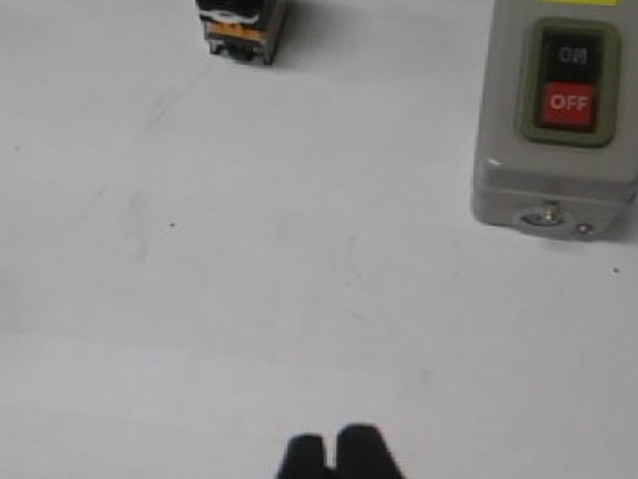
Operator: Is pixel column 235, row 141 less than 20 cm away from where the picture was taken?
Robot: No.
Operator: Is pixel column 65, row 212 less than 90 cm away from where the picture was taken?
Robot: Yes.
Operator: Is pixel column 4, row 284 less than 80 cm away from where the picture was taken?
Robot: Yes.
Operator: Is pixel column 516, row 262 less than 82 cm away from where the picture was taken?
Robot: Yes.
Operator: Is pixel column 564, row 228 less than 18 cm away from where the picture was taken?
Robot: No.
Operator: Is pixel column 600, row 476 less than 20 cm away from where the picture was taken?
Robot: No.
